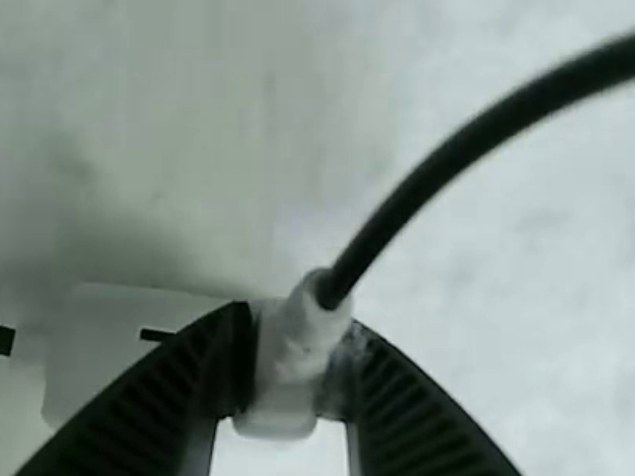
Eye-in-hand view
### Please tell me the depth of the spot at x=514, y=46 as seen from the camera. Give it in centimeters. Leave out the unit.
14.0

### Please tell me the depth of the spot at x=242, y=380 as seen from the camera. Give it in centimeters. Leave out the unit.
12.6

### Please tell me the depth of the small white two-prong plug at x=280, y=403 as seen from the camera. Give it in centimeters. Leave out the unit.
12.2

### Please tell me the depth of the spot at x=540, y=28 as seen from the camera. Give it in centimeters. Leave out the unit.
13.9

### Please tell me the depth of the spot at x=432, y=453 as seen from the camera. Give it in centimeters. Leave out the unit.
9.7

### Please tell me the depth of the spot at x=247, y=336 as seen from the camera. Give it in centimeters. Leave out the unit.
12.9

